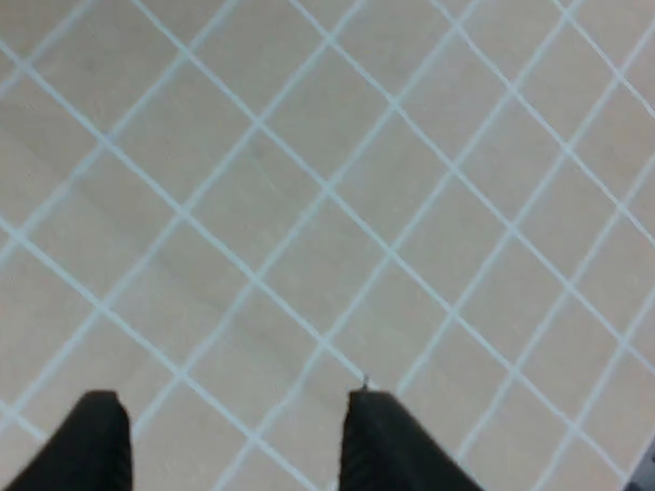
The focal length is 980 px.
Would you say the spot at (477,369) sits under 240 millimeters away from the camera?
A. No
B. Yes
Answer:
A.
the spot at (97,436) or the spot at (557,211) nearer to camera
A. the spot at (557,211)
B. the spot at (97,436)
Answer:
B.
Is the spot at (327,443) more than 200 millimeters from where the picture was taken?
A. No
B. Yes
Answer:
B.
